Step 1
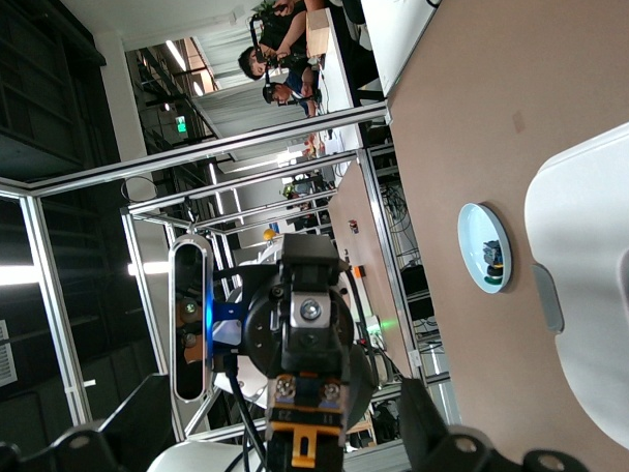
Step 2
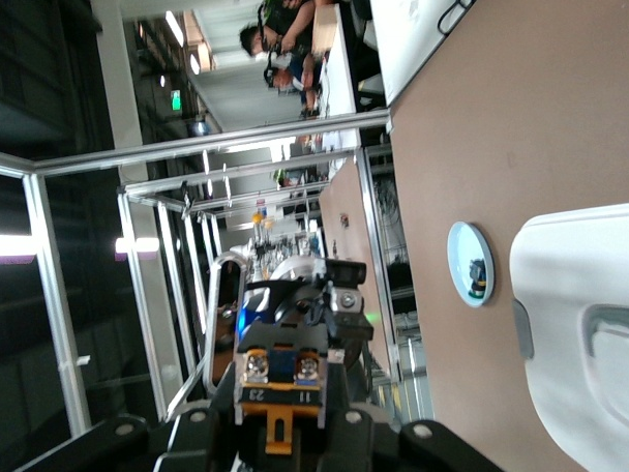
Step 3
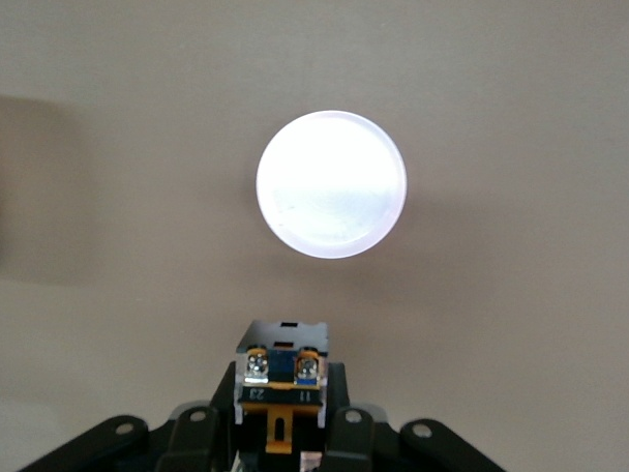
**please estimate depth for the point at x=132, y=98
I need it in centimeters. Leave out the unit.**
50.6

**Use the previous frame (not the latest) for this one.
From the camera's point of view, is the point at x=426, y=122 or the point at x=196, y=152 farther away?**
point at x=196, y=152

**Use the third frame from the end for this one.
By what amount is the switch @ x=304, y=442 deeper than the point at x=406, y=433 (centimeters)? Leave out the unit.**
9.8

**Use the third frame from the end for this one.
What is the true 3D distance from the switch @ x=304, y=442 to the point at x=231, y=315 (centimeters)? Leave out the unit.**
11.9

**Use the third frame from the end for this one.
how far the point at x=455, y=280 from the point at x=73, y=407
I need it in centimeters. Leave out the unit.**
118.4

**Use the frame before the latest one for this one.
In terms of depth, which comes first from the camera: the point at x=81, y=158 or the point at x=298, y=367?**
point at x=298, y=367

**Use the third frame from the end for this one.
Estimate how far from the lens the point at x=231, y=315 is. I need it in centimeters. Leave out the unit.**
31.7

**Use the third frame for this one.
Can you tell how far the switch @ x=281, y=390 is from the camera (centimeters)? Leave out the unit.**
11.7

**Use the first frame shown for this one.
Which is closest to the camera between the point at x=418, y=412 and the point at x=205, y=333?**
point at x=418, y=412

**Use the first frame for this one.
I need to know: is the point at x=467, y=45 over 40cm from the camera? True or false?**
true

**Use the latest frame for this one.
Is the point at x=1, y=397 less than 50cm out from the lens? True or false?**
false

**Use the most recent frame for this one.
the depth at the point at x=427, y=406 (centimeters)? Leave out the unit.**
59.6

